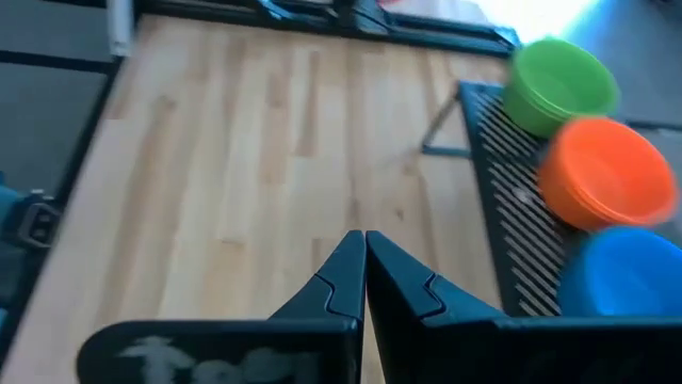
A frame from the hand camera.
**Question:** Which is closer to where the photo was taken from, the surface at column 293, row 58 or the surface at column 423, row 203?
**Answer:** The surface at column 423, row 203

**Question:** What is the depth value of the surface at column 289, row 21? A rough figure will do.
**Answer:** Around 0.65 metres

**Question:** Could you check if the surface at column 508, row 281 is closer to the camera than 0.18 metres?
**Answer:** Nope

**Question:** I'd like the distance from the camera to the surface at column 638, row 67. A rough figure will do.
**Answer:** Around 2.39 metres

